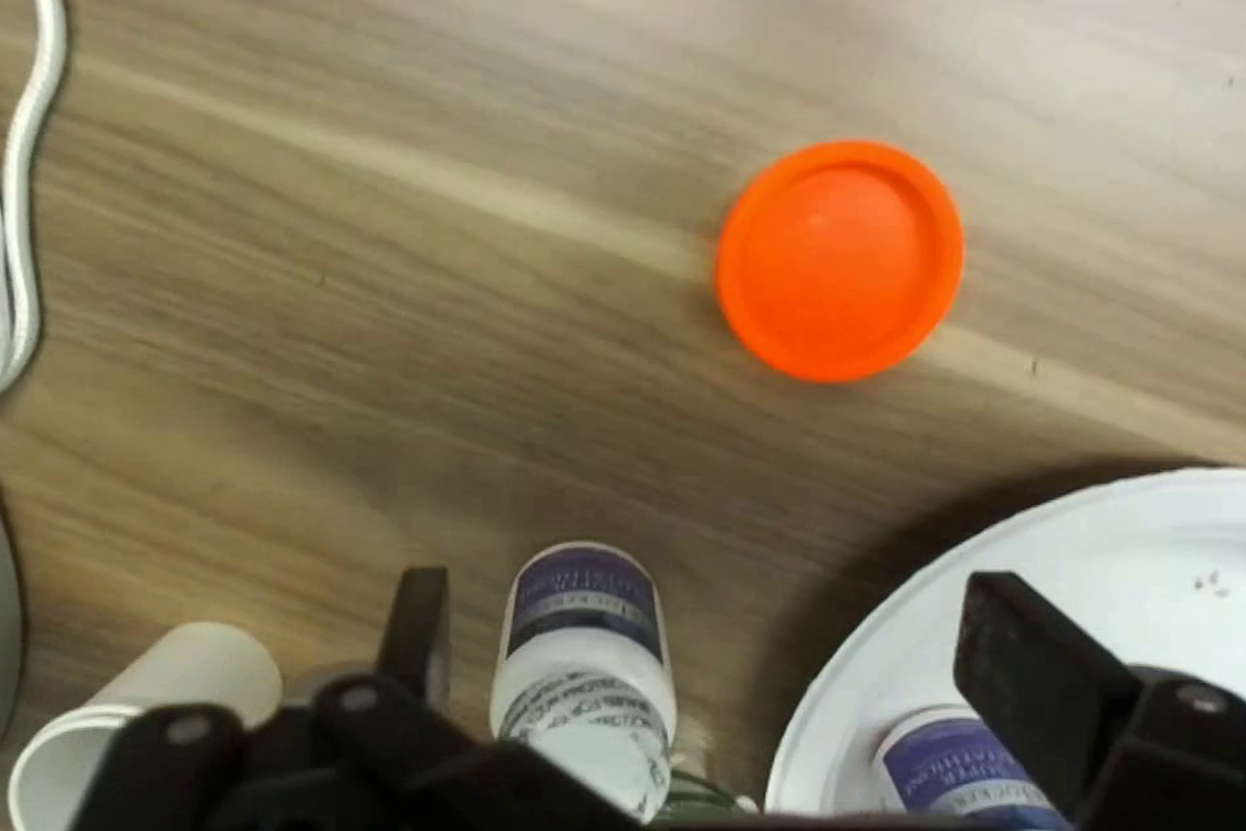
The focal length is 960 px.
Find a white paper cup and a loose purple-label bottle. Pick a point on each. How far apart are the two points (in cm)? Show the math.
White paper cup: at (178, 681), depth ≈ 26.6 cm
Loose purple-label bottle: at (586, 647), depth ≈ 22.6 cm
Difference across the image ≈ 11.2 cm
Depth difference = 26.6 - 22.6 = 4.0 cm
Straight-line distance = √(difference across the image² + depth difference²) = √(11.2² + 4.0²) = 11.9 cm
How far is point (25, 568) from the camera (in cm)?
30.1
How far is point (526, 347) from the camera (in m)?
0.27
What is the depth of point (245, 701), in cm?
28.2
